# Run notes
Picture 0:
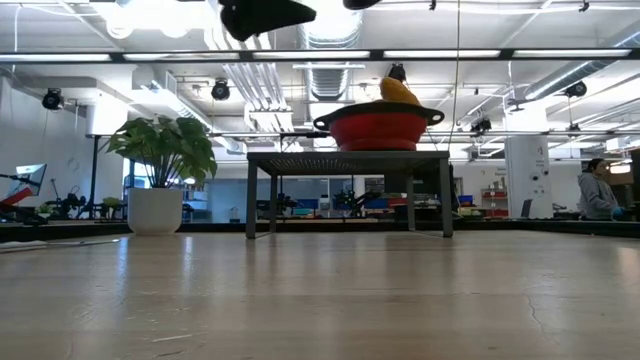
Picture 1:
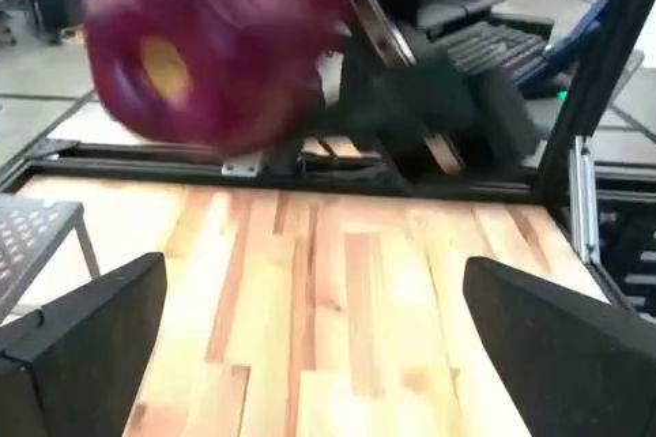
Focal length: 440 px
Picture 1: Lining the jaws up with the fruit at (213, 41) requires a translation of 26 mm to the left and 54 mm up.
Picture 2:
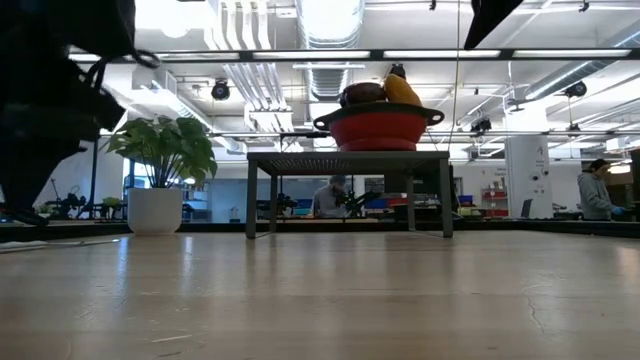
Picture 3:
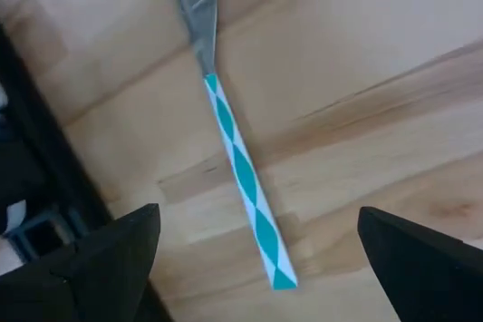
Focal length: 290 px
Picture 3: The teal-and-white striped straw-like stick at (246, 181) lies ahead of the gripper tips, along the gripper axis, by 43 mm.
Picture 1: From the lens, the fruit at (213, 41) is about 111 mm away.
